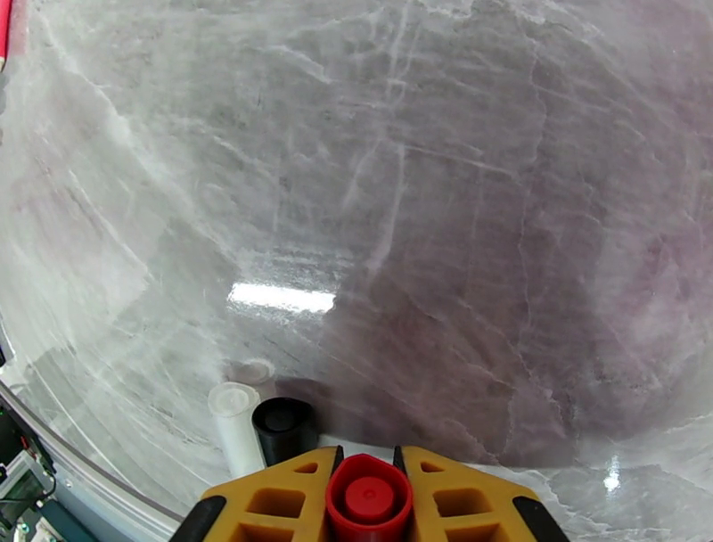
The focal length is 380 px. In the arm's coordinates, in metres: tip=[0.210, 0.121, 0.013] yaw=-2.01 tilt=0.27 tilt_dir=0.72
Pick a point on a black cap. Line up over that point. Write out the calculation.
Black cap: pixel (283, 420)
Going straight down, the gripper lands at: (381, 440)
Error right in the image ≈ -0.024 m
Error up in the image ≈ 0.010 m
Image right, in the arm's axes = (cos(yaw), sin(yaw)) = (cos(-2.01), sin(-2.01)) = (-0.425, -0.905)
Image up, in the arm's axes = (-sin(yaw), cos(yaw)) = (0.905, -0.425)
Move = error right × image right + error up × image up = -0.024 × (-0.425, -0.905) + 0.010 × (0.905, -0.425) = (0.019, 0.017) m
New position = tip + move = (0.210, 0.121) + (0.019, 0.017) = (0.229, 0.138) m
Length of the move = √(0.019² + 0.017²) = 0.025 m
Already lined up (within 0.02 m)? 0.025 ≥ 0.02, so no
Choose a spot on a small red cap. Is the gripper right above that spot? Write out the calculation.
Small red cap: pixel (370, 496)
Going straight down, the gripper lands at: (381, 440)
Error right in the image ≈ 0.004 m
Error up in the image ≈ 0.015 m (measured in the arm's xy plane; from this camera angle, the point appears below the landing spot)
Image right, in the arm's axes = (cos(yaw), sin(yaw)) = (cos(-2.01), sin(-2.01)) = (-0.425, -0.905)
Image up, in the arm's axes = (-sin(yaw), cos(yaw)) = (0.905, -0.425)
Move = error right × image right + error up × image up = 0.004 × (-0.425, -0.905) + 0.015 × (0.905, -0.425) = (0.012, -0.010) m
New position = tip + move = (0.210, 0.121) + (0.012, -0.010) = (0.222, 0.111) m
Length of the move = √(0.012² + (-0.010)²) = 0.016 m
Lined up (within 0.02 m)? 0.016 < 0.02, so yes
